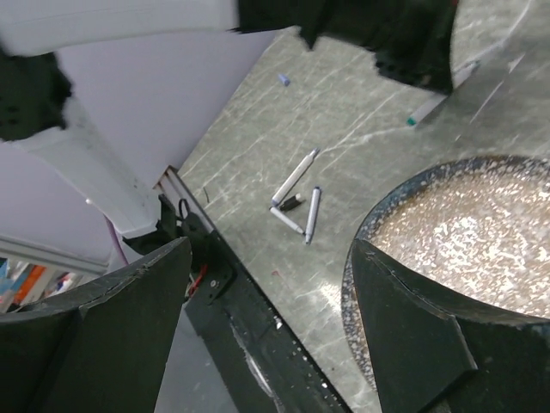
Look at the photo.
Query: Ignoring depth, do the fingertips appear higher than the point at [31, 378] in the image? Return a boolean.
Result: True.
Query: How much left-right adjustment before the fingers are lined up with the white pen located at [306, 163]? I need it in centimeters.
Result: I'd say 4.2 cm to the right.
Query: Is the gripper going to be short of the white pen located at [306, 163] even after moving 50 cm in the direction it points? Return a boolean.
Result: False
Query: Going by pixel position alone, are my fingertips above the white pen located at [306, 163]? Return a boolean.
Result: False.
